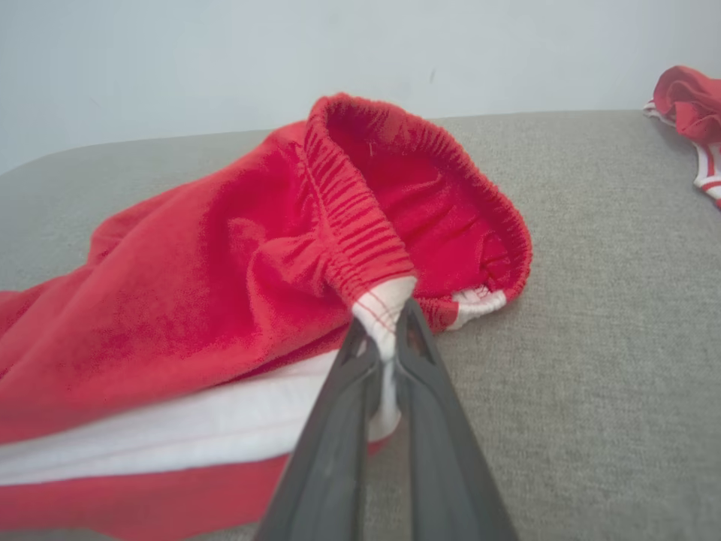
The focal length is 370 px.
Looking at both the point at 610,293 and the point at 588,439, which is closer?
the point at 588,439

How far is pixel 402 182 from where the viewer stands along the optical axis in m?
0.153

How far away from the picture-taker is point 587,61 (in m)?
0.428

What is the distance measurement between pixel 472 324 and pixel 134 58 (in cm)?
69.7

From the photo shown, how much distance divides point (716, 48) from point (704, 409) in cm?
49.4

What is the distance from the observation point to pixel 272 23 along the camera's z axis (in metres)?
0.524

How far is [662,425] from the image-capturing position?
0.344ft

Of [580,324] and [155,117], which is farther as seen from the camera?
[155,117]

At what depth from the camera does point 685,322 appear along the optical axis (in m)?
0.128

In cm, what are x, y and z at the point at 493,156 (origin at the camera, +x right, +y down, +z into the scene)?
(9.5, -8.2, 26.2)

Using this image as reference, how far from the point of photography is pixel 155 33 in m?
0.581

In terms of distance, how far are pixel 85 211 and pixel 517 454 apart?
0.338 metres

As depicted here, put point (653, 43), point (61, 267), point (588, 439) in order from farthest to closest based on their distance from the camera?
point (653, 43) → point (61, 267) → point (588, 439)

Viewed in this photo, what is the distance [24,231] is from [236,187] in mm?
261

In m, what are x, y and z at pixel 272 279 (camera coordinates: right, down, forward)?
(-0.029, 0.003, 0.127)

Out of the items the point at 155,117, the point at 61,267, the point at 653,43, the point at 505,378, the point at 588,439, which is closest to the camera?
the point at 588,439

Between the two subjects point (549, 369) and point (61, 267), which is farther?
point (61, 267)

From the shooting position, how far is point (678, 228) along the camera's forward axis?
0.166 meters

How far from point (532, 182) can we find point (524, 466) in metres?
0.172

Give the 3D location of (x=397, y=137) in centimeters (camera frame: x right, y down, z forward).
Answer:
(1.4, -5.1, 14.4)

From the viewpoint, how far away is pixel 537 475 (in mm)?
105

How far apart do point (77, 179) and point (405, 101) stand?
1.274 ft

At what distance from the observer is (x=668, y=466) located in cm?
9.7
